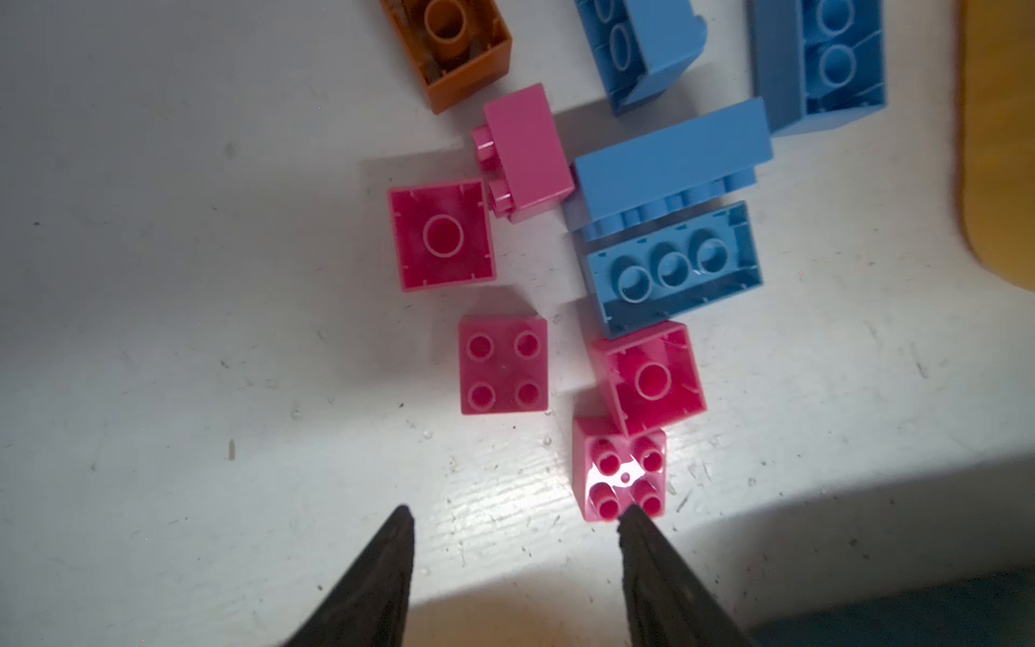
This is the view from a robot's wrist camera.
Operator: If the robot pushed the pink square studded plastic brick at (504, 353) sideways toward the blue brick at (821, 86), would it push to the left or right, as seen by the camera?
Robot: right
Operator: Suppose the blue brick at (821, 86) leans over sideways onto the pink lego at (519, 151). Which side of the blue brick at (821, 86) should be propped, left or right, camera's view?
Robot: left
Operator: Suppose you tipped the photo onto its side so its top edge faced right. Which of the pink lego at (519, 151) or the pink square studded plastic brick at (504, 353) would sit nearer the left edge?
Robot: the pink square studded plastic brick
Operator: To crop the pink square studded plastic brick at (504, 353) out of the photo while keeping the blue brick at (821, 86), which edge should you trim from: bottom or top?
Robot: bottom
